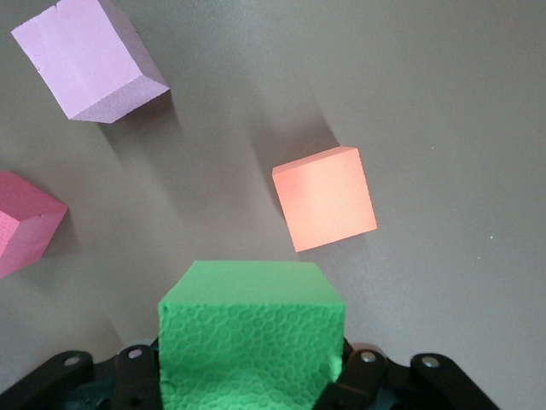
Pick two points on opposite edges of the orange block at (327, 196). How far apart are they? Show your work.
Real span ≈ 6.1 cm
Opposite edges: (283, 210), (366, 185)
Span in the image = sqrt((366 - 283)^2 + (210 - 185)^2) = 87 px
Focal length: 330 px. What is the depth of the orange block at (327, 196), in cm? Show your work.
Depth = focal length * real span / span in the image = 330 * 6.1 / 87 = 23.1 cm
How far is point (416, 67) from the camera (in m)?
0.27
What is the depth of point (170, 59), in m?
0.27
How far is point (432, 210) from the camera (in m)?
0.29
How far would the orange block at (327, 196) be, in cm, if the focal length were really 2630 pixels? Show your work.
Depth = focal length * real span / span in the image = 2630 * 6.1 / 87 = 184.4 cm
